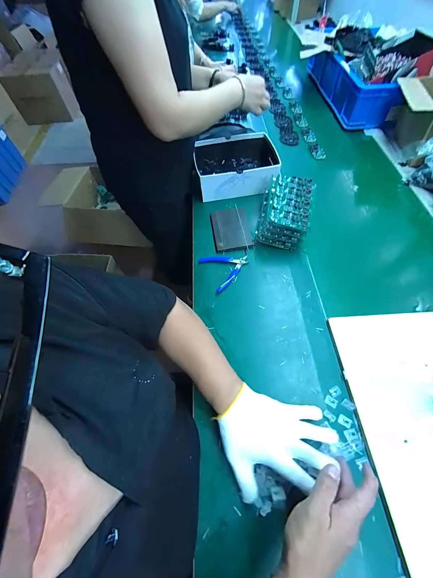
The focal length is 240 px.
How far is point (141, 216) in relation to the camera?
0.738 meters

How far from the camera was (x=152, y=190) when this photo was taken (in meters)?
0.712

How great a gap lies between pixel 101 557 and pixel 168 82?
0.625 metres

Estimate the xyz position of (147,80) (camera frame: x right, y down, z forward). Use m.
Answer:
(-0.119, -0.359, 0.406)

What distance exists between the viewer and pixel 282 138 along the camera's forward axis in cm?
91.9

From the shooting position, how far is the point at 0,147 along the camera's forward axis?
1613 mm

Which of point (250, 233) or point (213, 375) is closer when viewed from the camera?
point (213, 375)

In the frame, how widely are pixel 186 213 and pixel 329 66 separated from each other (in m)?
0.956

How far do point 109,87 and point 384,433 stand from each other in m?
0.875

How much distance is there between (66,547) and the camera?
171mm

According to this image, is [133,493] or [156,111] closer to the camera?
[133,493]

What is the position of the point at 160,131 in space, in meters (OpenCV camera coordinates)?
(-0.116, -0.325, 0.485)

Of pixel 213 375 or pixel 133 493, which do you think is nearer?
pixel 133 493

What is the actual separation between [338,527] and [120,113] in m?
0.842

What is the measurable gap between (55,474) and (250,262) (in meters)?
0.522

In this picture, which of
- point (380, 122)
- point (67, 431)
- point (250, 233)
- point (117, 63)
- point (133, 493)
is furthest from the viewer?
point (380, 122)

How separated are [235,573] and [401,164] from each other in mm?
1130

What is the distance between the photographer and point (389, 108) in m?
0.895

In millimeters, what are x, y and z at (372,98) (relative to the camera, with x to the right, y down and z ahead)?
(594, -724, 895)

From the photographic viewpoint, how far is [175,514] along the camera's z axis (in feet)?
0.900

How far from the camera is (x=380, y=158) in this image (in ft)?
2.883

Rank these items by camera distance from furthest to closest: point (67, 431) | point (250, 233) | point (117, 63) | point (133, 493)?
point (250, 233), point (117, 63), point (133, 493), point (67, 431)

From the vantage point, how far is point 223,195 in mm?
721
